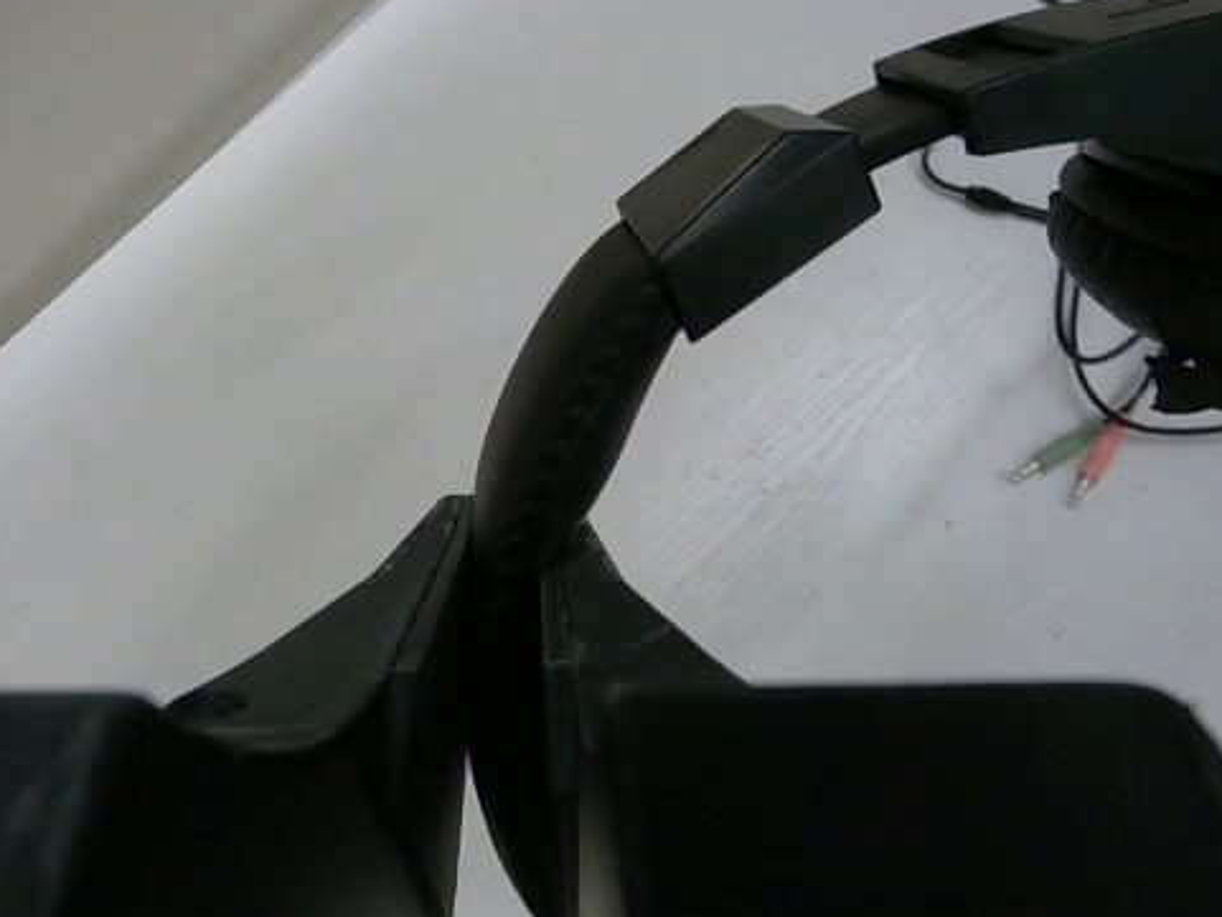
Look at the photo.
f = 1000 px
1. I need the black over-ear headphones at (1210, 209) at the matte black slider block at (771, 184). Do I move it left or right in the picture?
Left.
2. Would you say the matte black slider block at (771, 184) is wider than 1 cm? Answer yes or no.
Yes.
